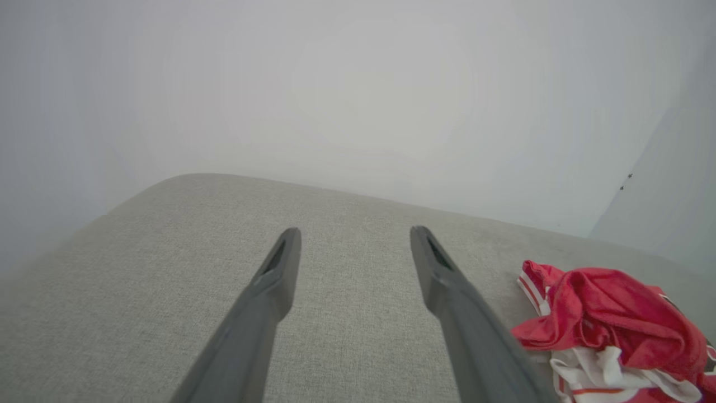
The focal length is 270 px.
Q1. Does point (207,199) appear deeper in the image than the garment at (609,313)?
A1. Yes

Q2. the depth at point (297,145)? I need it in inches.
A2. Its depth is about 25.5in.

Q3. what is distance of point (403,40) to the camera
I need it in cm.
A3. 55.4cm from the camera.

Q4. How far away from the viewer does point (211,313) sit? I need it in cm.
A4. Depth: 23.8cm.

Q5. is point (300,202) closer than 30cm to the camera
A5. No

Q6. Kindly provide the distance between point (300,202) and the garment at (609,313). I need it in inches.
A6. Approximately 15.5in.

